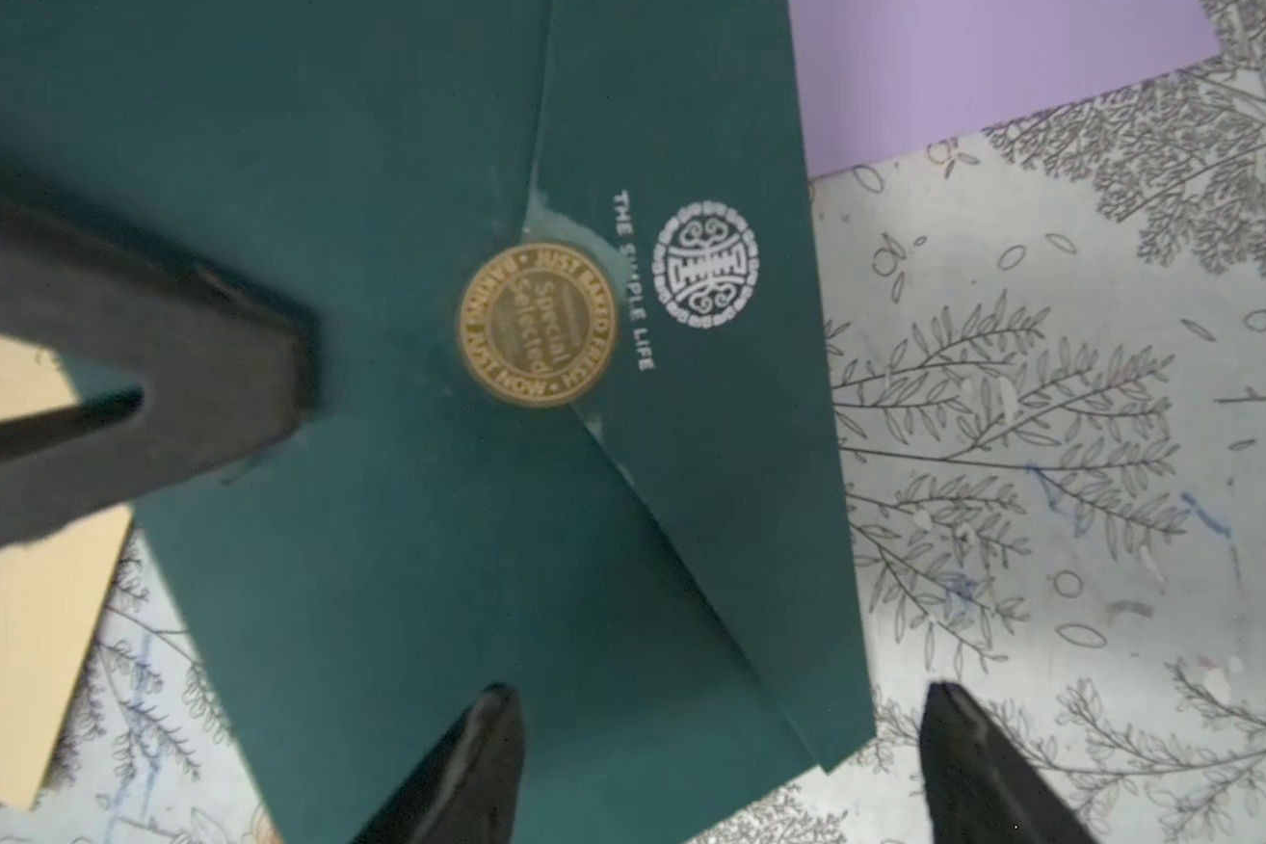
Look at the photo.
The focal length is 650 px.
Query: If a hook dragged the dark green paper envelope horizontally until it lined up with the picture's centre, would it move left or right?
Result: Right.
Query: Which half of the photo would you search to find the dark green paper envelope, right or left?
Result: Left.
